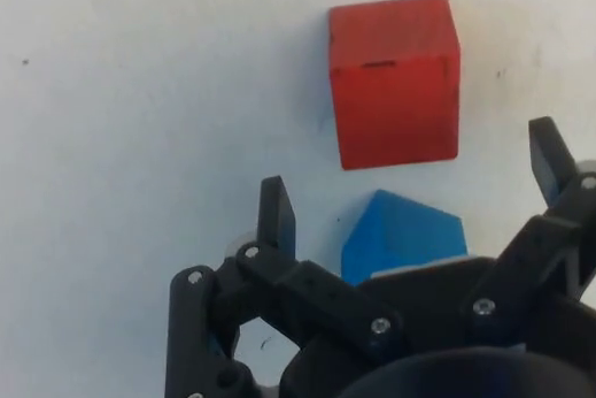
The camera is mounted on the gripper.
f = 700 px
* **measured depth of the blue block near [404, 237] (centimeters):** 34.2
* **true width of the red block near [394, 78] (centimeters):** 4.8
* **the red block near [394, 78] long side (centimeters):** 6.7
* **Euclidean the blue block near [404, 237]–the red block near [394, 78] (centimeters):** 10.1
